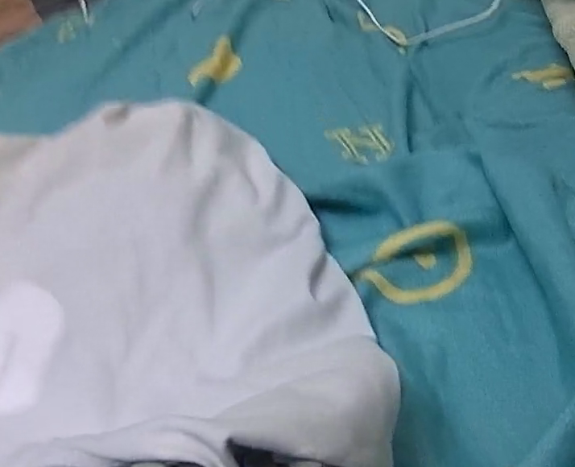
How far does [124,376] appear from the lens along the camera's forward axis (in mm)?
260

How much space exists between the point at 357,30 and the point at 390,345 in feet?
1.284

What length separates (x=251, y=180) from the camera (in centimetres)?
33.4

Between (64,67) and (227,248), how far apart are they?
51.0 centimetres

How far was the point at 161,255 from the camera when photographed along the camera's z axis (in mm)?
296

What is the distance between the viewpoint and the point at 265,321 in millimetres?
254

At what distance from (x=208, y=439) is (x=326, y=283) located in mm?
155

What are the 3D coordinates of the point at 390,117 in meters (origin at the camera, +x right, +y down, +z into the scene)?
(0.076, -0.085, 0.429)

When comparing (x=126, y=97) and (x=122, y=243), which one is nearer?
(x=122, y=243)

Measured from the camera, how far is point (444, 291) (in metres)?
0.291

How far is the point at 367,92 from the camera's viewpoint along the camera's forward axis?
1.525 feet

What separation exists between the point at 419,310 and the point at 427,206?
0.233ft

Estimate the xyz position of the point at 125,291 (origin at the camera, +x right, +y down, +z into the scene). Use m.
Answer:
(-0.080, 0.028, 0.288)

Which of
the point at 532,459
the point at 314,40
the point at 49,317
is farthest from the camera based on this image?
the point at 314,40

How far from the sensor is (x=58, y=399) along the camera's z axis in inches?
10.22

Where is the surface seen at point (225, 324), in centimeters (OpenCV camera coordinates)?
(-2.8, 4.0, 26.3)

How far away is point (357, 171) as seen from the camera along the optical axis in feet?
1.137

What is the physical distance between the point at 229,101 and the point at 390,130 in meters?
0.149

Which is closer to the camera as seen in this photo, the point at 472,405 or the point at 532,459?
the point at 532,459

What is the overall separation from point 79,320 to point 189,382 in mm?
77

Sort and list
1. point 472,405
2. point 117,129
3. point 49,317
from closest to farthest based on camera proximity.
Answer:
1. point 472,405
2. point 49,317
3. point 117,129

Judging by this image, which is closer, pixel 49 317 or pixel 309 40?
pixel 49 317

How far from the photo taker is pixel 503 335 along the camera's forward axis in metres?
0.266
